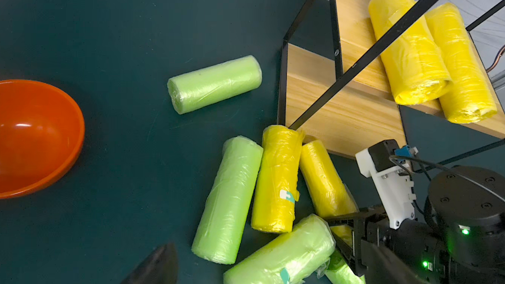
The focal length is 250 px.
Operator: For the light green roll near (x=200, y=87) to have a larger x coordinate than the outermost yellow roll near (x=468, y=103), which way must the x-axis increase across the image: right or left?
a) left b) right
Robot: a)
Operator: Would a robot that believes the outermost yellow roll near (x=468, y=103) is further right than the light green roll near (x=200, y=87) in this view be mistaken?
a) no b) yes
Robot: a)
